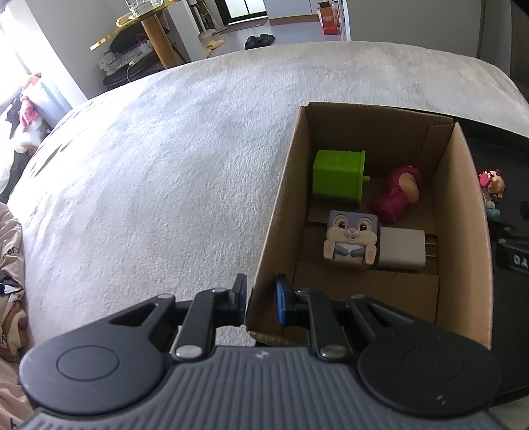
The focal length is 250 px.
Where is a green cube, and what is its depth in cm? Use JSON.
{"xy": [337, 175], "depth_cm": 19.9}
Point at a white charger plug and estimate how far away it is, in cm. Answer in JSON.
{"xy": [402, 248], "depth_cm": 17.9}
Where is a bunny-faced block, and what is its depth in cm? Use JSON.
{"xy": [350, 241], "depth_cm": 17.6}
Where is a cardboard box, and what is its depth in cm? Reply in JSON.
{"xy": [281, 205], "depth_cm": 15.3}
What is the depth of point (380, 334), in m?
0.06
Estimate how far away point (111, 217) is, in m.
0.33
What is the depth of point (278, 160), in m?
0.29
